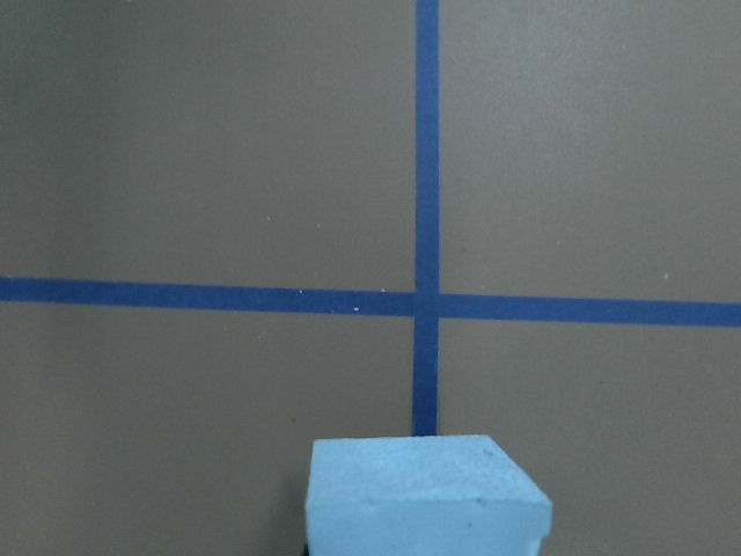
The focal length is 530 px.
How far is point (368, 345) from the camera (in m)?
0.216
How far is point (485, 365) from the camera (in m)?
0.216
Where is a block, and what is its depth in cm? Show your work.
Position in the image: (420, 495)
Opposite edges: (307, 495), (545, 495)
Span in pixels = 545 - 307 = 238 px
True span ≈ 5.7 cm
Distance from the camera = focal length * true span / span in pixels = 530 * 5.7 / 238 = 12.7 cm
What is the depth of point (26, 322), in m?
0.215
